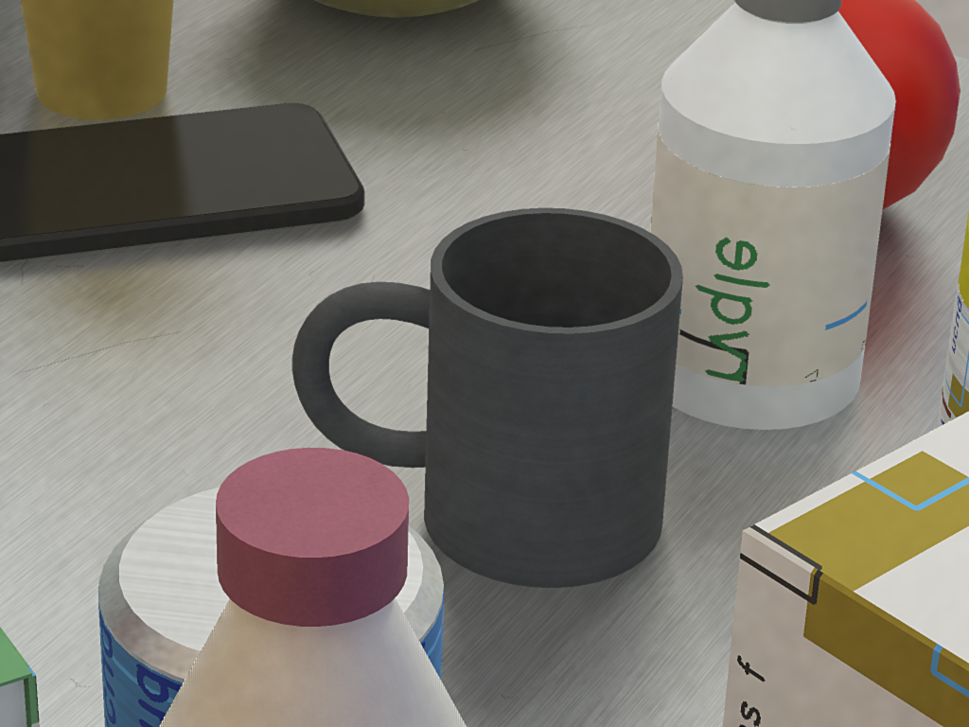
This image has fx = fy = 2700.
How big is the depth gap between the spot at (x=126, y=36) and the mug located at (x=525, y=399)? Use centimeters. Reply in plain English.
Along the optical axis, the spot at (x=126, y=36) is offset behind the mug located at (x=525, y=399) by 23.8 centimetres.

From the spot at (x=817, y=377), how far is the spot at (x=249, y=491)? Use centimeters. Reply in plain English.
Going straight from the spot at (x=817, y=377) to the spot at (x=249, y=491) covers 38.6 centimetres.

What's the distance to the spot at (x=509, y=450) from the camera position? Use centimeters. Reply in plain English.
The spot at (x=509, y=450) appears at a camera distance of 69.7 centimetres.

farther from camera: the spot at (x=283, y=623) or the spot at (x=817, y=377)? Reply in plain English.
Of the spot at (x=283, y=623) and the spot at (x=817, y=377), the one with the larger depth is the spot at (x=817, y=377).

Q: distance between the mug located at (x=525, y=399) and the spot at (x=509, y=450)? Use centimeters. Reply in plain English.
The distance from the mug located at (x=525, y=399) to the spot at (x=509, y=450) is 1.7 centimetres.

